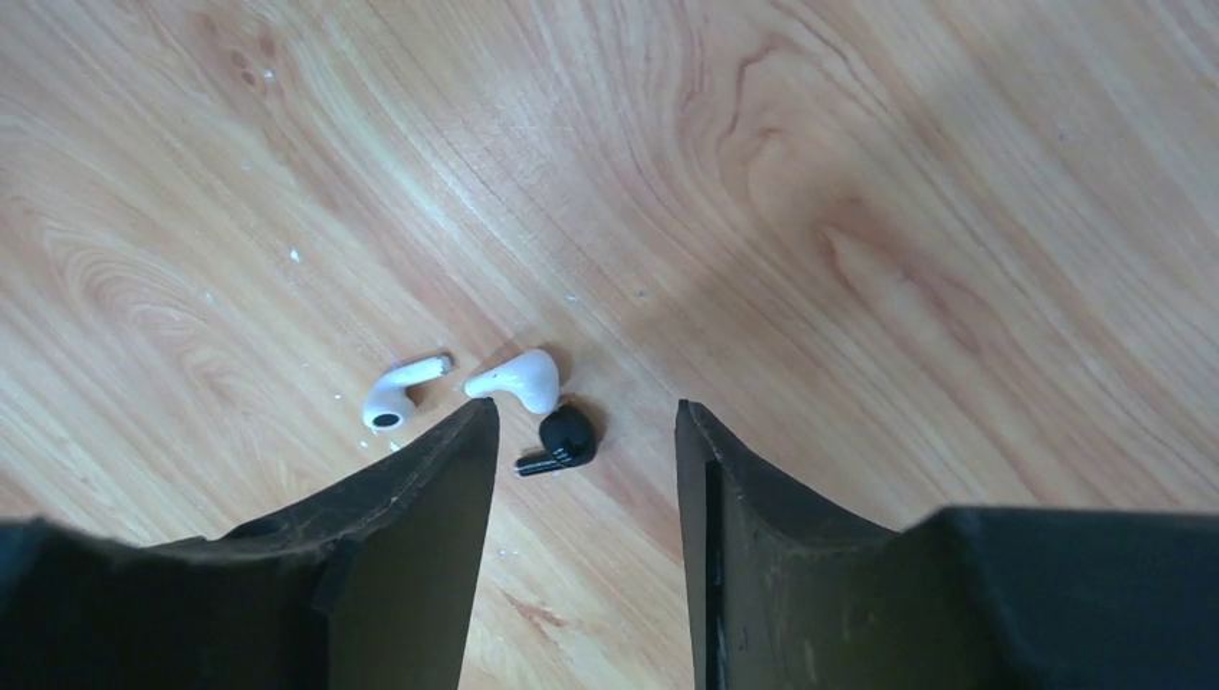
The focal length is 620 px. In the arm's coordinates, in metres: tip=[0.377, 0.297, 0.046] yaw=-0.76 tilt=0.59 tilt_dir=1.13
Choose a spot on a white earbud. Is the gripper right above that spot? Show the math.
White earbud: at (387, 403)
Spot straight below the gripper: (605, 372)
Error right in the image ≈ -0.068 m
Error up in the image ≈ -0.013 m
Image right, in the arm's axes = (cos(yaw), sin(yaw)) = (cos(-0.76), sin(-0.76)) = (0.725, -0.689)
Image up, in the arm's axes = (-sin(yaw), cos(yaw)) = (0.689, 0.725)
Move = error right * image right + error up * image up = -0.068 * (0.725, -0.689) + (-0.013) * (0.689, 0.725) = (-0.058, 0.037) m
Goal = tip + move = (0.377, 0.297) + (-0.058, 0.037) = (0.319, 0.334) m
Length of the move = sqrt((-0.058)^2 + 0.037^2) = 0.069 m
Lined up (within 0.02 m)? 0.069 >= 0.02, so no
